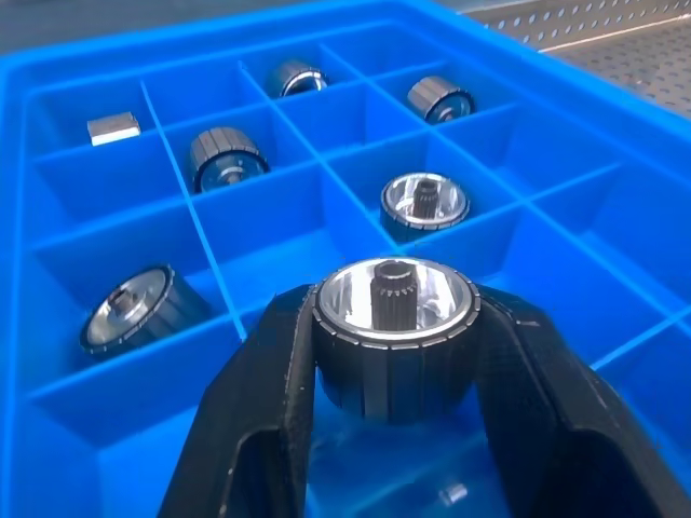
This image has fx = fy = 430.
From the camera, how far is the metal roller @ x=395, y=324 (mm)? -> It's 82 mm away.
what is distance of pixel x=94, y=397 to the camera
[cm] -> 10.4 cm, roughly.
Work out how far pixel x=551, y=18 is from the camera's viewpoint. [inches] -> 13.2 in or so.
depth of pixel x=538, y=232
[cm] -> Somewhere near 14.3 cm.
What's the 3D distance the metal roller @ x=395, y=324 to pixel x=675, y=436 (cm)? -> roughly 9.6 cm
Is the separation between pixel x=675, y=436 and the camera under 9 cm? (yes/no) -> No
